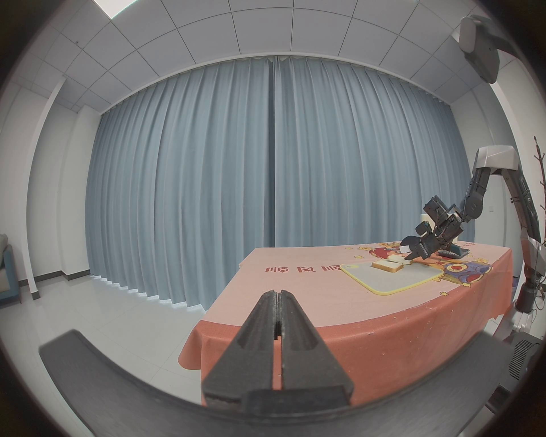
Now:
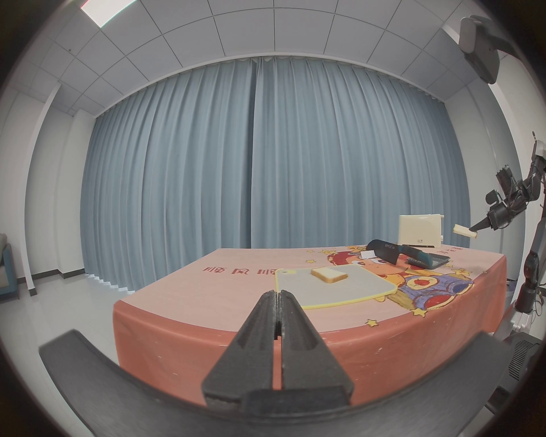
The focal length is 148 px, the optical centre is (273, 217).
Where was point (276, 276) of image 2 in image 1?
[344, 271]
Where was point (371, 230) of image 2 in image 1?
[387, 230]
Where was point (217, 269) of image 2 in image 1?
[279, 270]
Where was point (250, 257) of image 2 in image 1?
[298, 256]
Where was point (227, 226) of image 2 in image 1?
[249, 225]
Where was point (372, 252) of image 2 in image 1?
[407, 247]
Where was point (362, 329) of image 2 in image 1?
[441, 298]
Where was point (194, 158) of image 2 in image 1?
[212, 156]
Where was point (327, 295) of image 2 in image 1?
[400, 281]
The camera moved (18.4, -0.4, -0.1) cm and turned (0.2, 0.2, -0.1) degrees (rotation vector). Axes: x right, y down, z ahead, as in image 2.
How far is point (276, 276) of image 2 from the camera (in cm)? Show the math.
Same point in image 1: (344, 271)
Lens distortion: too large to triangulate
Estimated depth ≈ 36.2 cm
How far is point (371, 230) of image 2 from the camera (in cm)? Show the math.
Same point in image 1: (387, 230)
Lens distortion: too large to triangulate
Estimated depth ≈ 120.8 cm
